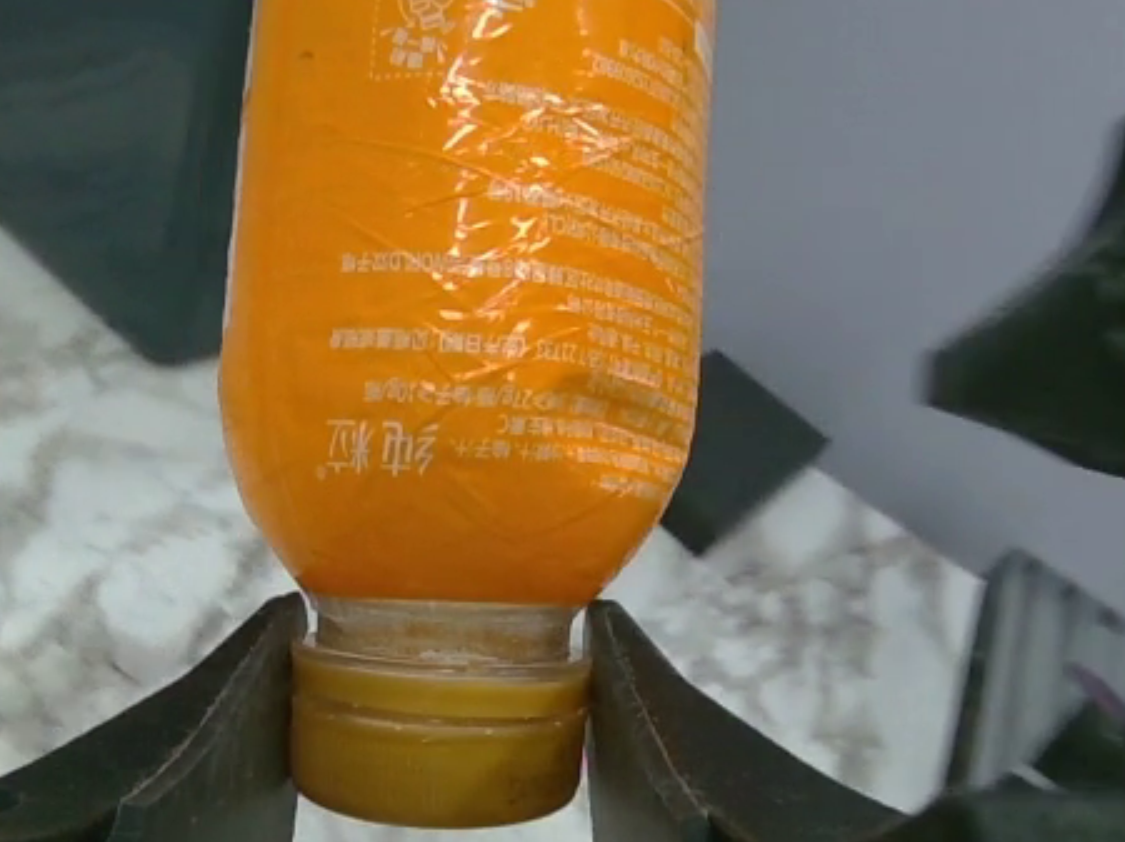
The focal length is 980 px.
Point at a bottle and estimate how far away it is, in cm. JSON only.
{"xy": [463, 343], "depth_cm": 10.8}
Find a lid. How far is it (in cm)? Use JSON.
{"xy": [401, 743], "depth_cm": 11.4}
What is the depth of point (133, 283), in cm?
46.1
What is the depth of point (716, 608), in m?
0.521
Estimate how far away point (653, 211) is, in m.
0.119
